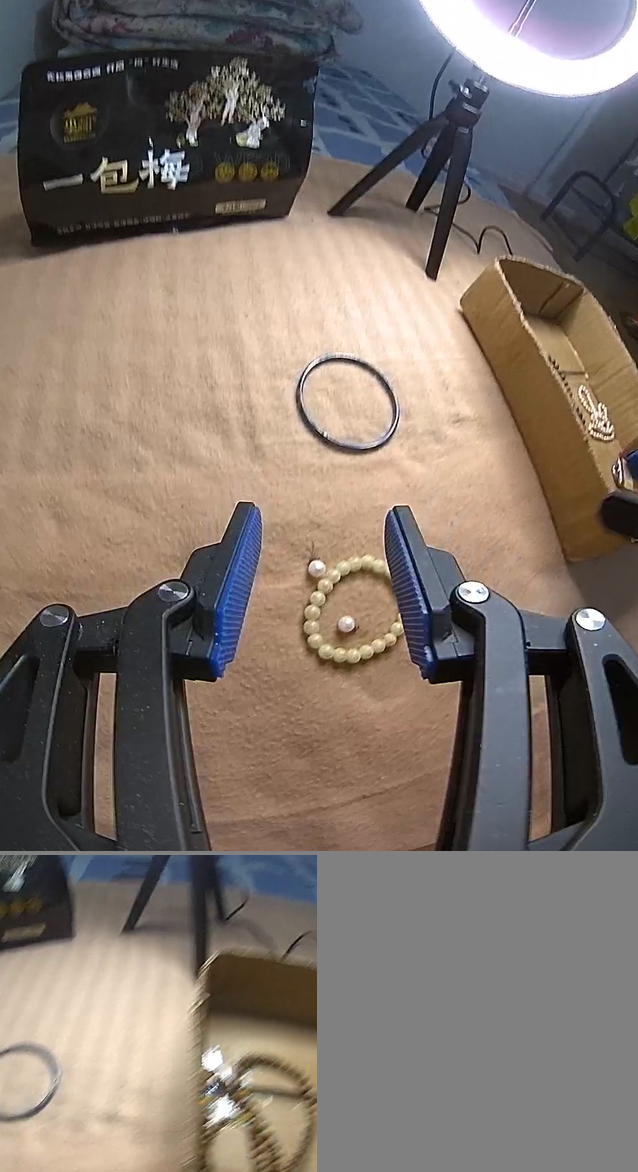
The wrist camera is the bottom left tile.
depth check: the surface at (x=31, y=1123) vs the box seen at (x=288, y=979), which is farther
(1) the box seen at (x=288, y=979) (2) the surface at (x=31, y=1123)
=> (1)
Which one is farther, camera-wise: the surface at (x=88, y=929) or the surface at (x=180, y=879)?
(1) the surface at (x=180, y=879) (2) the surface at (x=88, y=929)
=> (1)
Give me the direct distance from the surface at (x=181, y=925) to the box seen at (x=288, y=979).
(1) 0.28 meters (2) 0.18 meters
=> (2)
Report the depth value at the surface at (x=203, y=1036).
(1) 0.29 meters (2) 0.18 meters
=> (1)
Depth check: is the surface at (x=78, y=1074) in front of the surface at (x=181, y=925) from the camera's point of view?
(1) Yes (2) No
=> (1)
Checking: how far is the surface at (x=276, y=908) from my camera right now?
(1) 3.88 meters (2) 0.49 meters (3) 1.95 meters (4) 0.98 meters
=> (2)
